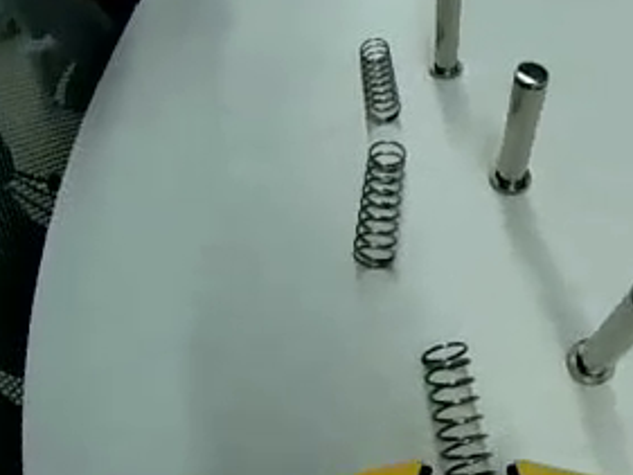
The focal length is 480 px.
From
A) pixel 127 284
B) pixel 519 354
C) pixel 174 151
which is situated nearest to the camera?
pixel 519 354

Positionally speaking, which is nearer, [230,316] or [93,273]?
[230,316]

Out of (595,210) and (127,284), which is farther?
(127,284)

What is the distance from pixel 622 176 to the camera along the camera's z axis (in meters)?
0.172

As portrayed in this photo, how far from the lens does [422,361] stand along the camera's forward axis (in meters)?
0.151

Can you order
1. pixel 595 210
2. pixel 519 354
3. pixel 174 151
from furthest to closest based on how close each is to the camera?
pixel 174 151
pixel 595 210
pixel 519 354

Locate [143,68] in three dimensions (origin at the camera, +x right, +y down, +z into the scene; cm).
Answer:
(-12.0, -10.6, 28.5)

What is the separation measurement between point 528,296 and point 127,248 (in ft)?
0.559

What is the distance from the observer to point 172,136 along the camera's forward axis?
239mm

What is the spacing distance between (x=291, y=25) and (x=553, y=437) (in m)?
0.260

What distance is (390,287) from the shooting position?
0.553ft

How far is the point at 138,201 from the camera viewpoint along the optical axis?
0.220 m

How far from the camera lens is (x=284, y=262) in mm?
184

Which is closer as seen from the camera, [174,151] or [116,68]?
[174,151]

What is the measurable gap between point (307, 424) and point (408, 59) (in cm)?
18.4

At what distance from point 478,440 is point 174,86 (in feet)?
0.790

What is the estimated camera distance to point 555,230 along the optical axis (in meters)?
0.165

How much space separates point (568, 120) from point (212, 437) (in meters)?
0.202

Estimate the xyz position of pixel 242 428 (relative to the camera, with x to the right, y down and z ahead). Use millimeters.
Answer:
(-29, 64, 153)

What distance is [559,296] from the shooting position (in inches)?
5.97

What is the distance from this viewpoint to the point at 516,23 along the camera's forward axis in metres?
0.242

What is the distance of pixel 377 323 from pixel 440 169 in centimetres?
7.2

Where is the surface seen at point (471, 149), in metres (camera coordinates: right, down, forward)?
(0.066, -0.038, 0.195)
